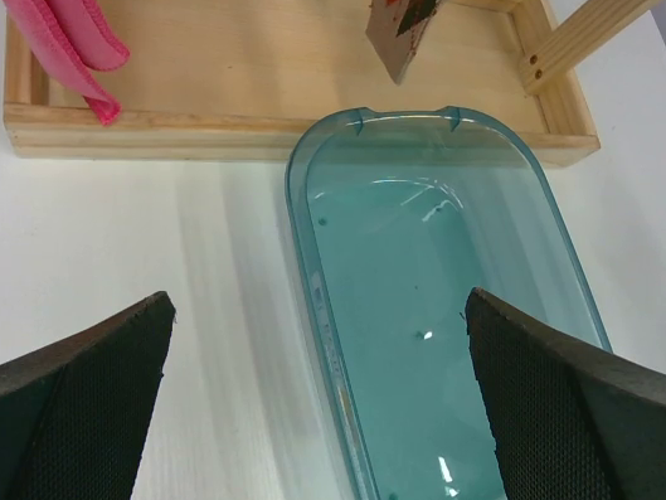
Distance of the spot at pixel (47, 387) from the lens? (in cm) 8.0 cm
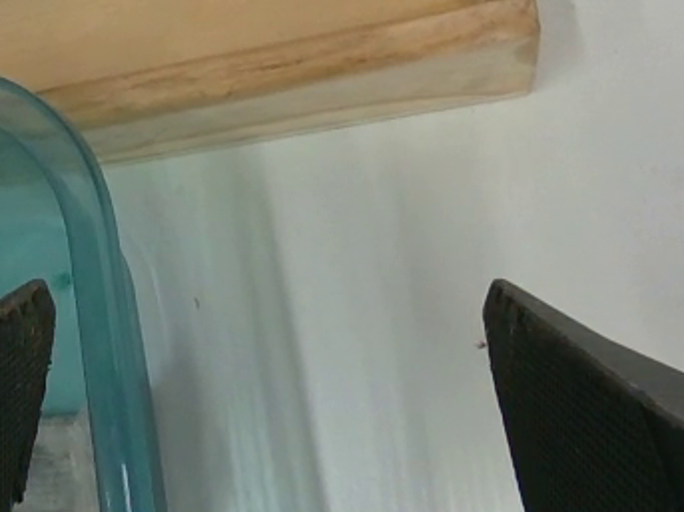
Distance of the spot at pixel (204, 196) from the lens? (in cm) 31.6 cm
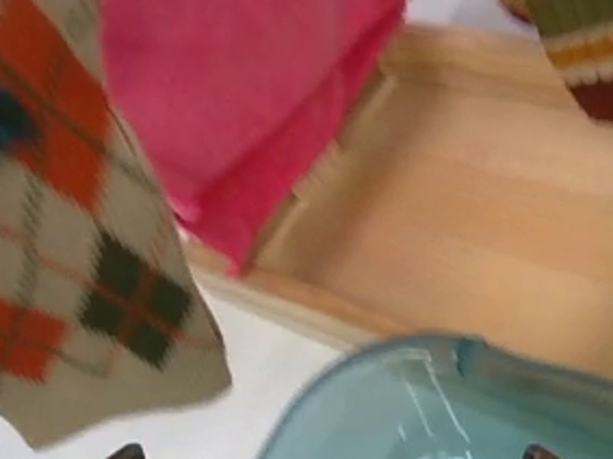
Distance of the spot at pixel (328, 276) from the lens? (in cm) 58.4 cm
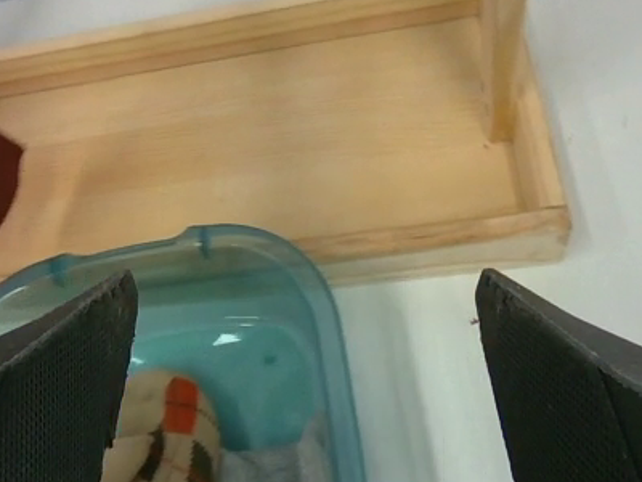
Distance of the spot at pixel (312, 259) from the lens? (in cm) 39.7 cm
